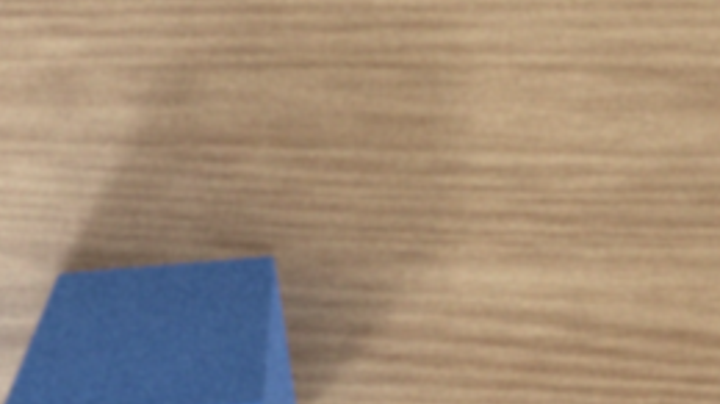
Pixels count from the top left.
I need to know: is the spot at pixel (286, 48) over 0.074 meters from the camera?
Yes.
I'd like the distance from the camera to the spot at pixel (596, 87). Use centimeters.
16.5 centimeters or so.
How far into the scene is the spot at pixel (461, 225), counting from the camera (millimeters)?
Depth: 177 millimeters.
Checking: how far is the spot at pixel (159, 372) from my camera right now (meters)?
I'd estimate 0.152 meters.
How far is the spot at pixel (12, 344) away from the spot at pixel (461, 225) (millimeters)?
Looks like 90 millimeters.
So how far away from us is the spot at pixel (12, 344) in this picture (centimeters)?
It's roughly 18.7 centimeters from the lens.
